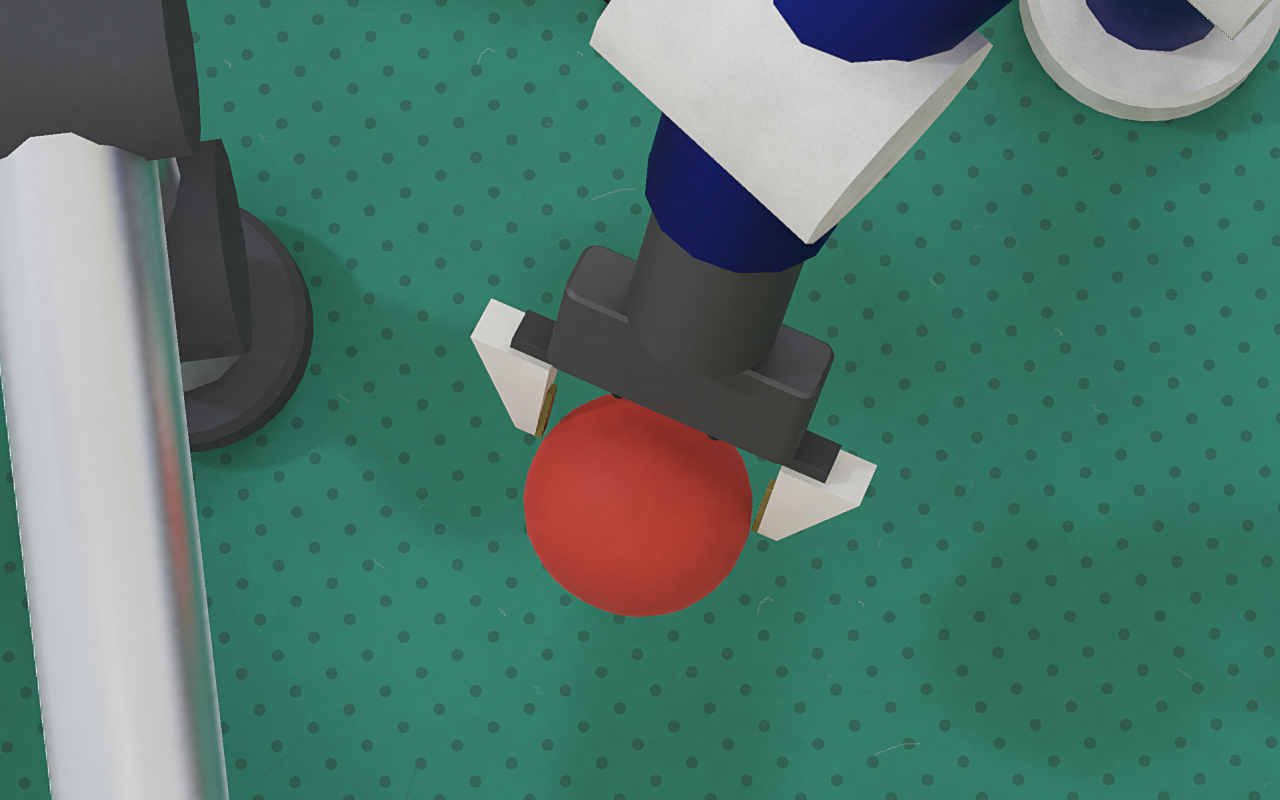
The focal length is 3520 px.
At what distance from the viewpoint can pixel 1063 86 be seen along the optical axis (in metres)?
1.387

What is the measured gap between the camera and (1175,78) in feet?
4.462

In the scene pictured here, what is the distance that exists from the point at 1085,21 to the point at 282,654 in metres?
0.398

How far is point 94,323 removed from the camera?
3.656 feet

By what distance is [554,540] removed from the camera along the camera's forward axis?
3.838 feet

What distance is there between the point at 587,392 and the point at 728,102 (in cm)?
42.0

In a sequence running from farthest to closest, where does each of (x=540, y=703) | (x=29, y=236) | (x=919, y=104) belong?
(x=540, y=703) > (x=29, y=236) > (x=919, y=104)

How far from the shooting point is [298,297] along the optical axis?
53.42 inches

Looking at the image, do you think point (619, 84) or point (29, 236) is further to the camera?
point (619, 84)

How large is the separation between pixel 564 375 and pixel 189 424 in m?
0.149

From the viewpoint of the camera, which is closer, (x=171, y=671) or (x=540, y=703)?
(x=171, y=671)

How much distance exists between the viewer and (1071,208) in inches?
54.74

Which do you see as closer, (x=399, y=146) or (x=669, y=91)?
(x=669, y=91)

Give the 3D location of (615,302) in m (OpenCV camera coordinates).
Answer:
(-0.008, -0.031, 1.110)

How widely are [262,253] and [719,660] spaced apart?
0.779ft

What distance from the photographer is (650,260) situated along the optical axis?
107.3 cm

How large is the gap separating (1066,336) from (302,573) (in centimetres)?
31.4

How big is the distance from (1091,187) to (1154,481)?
11.9 centimetres

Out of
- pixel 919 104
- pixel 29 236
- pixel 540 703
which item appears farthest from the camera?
pixel 540 703

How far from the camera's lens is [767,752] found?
1.369m

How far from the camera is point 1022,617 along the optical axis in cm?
137.3

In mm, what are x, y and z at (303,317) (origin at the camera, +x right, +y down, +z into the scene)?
(-130, -32, 1357)

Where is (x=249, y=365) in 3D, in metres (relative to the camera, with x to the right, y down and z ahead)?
(-0.150, -0.013, 1.352)
